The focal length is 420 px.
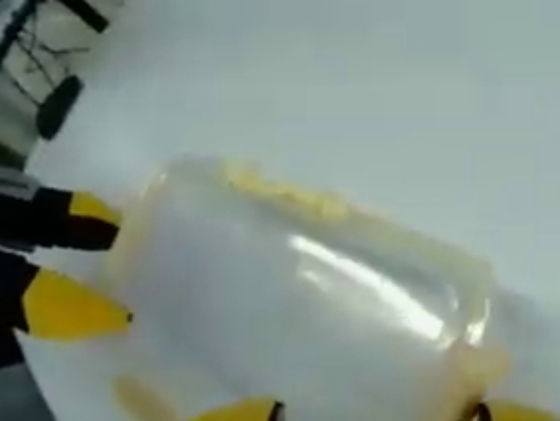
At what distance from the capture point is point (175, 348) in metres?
0.263

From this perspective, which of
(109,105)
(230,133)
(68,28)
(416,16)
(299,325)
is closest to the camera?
(299,325)

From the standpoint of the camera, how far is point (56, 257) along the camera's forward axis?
0.404 meters

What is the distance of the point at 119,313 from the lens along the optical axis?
0.578ft

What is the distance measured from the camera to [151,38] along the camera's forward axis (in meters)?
0.466

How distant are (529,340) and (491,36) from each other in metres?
0.178

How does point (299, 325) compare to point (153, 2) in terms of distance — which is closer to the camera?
point (299, 325)

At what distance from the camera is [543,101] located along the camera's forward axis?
0.184m

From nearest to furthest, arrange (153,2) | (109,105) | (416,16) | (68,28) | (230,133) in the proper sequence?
(416,16) → (230,133) → (109,105) → (153,2) → (68,28)

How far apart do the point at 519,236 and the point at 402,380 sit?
0.287 ft

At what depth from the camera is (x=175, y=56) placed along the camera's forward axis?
408 mm

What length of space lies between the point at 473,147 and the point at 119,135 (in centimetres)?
34.1

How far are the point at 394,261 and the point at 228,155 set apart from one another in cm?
15.0

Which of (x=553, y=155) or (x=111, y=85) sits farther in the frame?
(x=111, y=85)

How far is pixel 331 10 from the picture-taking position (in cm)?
30.1

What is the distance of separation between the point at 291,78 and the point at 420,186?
13.5 centimetres

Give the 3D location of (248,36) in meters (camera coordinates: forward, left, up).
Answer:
(0.346, 0.033, 0.151)

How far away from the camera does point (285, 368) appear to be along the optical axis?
8.41 inches

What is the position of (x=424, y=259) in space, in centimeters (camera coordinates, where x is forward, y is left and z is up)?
(19.2, -6.9, -2.4)

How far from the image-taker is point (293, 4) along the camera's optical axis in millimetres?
331

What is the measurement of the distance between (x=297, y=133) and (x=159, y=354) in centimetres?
17.6

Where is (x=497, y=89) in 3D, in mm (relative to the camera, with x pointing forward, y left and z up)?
(201, -117, 68)

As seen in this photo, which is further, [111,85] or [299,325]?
[111,85]
